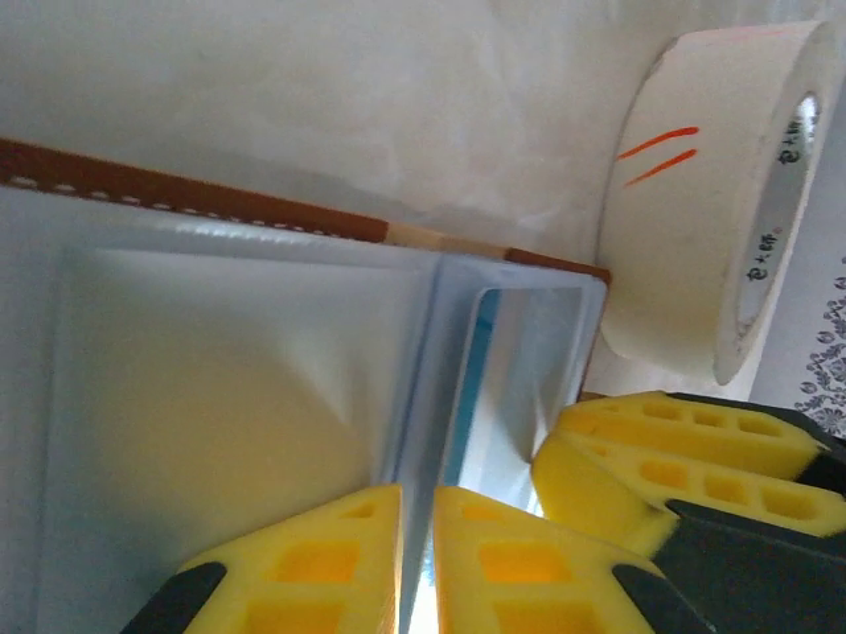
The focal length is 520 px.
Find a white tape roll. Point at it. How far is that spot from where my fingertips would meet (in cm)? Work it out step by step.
Where the fingertips would meet: at (418, 511), depth ≈ 9.4 cm
White tape roll: at (730, 115), depth ≈ 13.3 cm
Ahead = object depth - fingertip depth = 13.3 - 9.4 = 3.9 cm
Right of the fingertips ≈ 8.1 cm
Down from the fingertips ≈ -8.8 cm
Distance = √(ahead² + right² + down²) = √(3.9² + 8.1² + (-8.8)²) = 12.6 cm
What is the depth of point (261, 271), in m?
0.07
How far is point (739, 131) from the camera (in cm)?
13.1
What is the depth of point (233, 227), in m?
0.06
